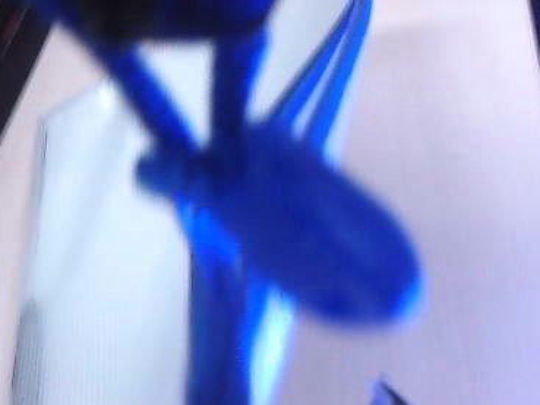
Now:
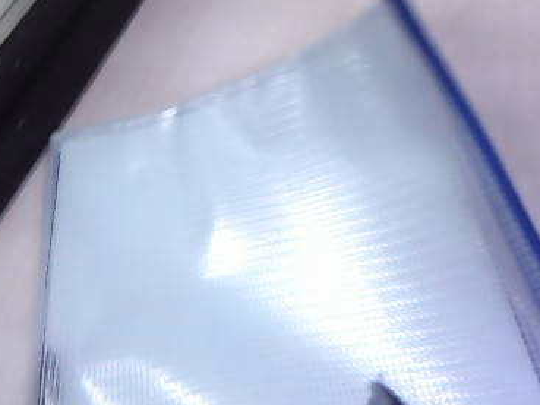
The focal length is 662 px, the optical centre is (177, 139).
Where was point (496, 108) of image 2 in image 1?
[392, 119]
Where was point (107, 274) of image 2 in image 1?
[33, 366]
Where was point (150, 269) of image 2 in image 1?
[77, 352]
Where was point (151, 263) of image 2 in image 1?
[77, 345]
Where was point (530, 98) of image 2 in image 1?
[421, 103]
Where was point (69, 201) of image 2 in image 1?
out of view
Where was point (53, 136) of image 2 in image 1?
out of view
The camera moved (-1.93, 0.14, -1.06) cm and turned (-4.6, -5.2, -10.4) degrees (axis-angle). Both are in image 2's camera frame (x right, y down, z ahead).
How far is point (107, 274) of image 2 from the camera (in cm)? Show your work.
In image 1: (33, 366)
Lens distortion: small
Corrected for the turn = (33, 366) rotated by (4.6, 5.2, 10.4) degrees = (65, 282)
Disparity in x = 65 - 107 = -42 px
Pixels from centre = 65 - 177 = -112 px
Depth = (focal length · move right - pixels from centre · move ahead) / disparity = (662 · (-1.93) - (-112) · (-1.06)) / (-42) = (-1277.66 - 118.72) / (-42) = -1396.38 / (-42) = 33.2 cm
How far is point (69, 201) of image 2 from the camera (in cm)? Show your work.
In image 1: out of view, so can't triangulate
Depth by eye ≈ 37.6 cm
